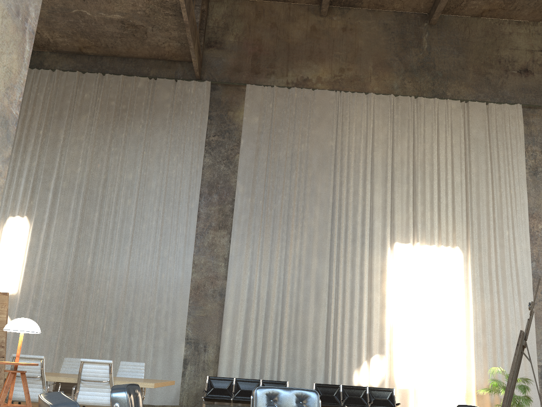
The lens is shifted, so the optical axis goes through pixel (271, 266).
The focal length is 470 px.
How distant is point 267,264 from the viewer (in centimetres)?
1177

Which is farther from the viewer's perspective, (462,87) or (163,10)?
(462,87)

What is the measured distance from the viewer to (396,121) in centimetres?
1271

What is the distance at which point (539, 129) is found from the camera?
1296 centimetres

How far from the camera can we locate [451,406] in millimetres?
11098

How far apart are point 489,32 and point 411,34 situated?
232 centimetres

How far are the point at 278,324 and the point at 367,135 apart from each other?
5.62 meters

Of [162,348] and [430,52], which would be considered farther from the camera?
[430,52]

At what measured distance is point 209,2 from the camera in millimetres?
13569

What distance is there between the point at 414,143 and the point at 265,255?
5.13 m

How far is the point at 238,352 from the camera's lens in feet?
37.1

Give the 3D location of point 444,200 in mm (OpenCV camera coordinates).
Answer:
(4582, -1748, 12258)

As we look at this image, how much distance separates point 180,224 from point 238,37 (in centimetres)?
584

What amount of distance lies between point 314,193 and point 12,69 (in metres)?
8.98

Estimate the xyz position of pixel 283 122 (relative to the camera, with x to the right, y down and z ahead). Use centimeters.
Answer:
(35, -389, 1259)

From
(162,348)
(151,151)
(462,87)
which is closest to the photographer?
(162,348)

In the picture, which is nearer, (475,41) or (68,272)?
(68,272)

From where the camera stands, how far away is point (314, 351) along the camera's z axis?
11.3 metres

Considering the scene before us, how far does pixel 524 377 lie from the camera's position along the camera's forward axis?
11.3 metres

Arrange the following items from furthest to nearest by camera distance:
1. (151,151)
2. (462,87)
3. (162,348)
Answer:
(462,87) > (151,151) > (162,348)

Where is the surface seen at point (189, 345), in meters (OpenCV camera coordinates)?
(-1.99, 1.94, 11.41)

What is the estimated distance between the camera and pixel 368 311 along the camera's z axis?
11599 mm

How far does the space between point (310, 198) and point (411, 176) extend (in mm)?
2765
